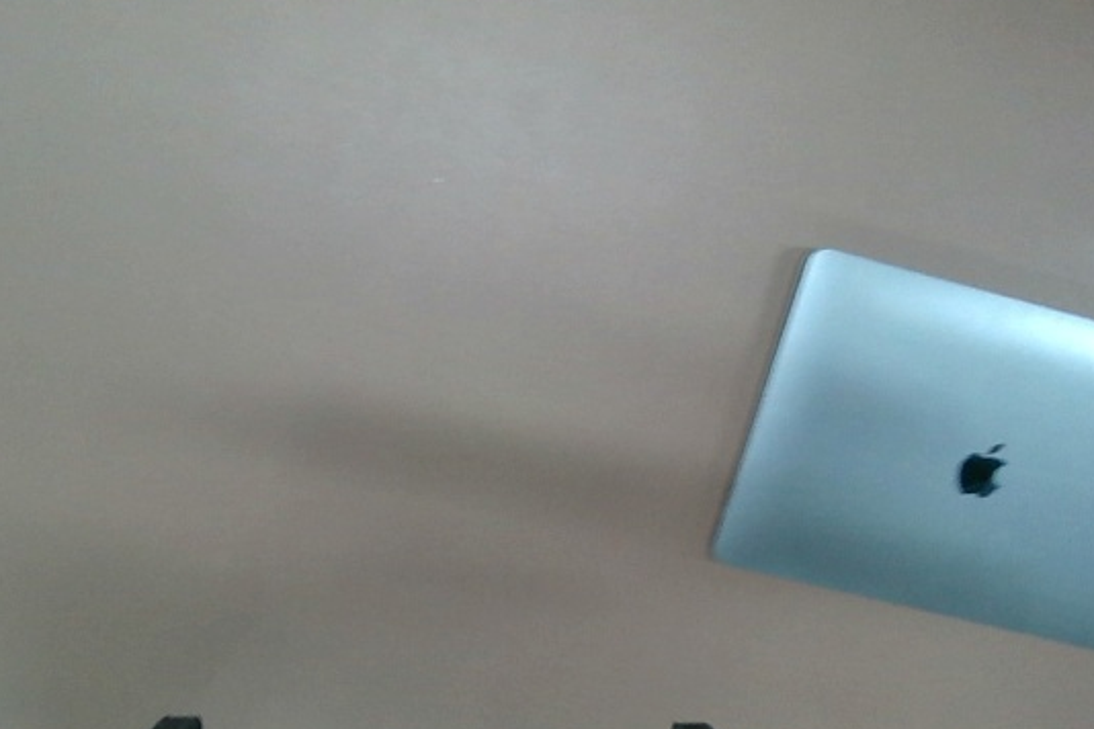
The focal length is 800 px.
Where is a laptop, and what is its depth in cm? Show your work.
Position in the image: (941, 463)
Edge pixels: (919, 606), (1002, 297)
Size in pixels = √((1002 − 919)² + (606 − 297)²) = 320 px
Physical size ≈ 20.7 cm
Distance = focal length × physical size / size in pixels = 800 × 20.7 / 320 = 51.8 cm
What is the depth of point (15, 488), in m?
0.505
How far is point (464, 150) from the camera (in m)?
0.466
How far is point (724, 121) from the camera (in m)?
0.466
